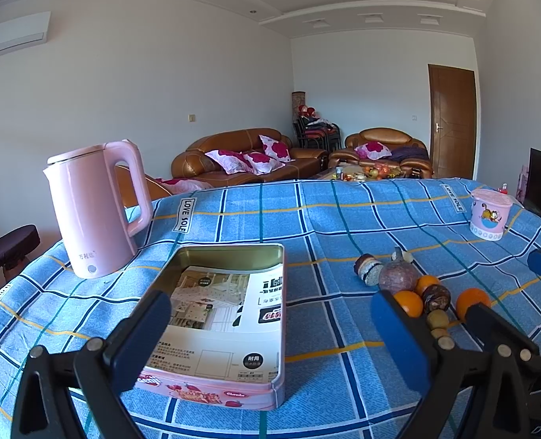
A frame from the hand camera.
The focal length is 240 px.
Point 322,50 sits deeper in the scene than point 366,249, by 3.29 m.
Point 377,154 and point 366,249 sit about 3.18 m from each other.
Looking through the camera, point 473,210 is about 0.37 m away.
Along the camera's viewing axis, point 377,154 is 3.08 m out.
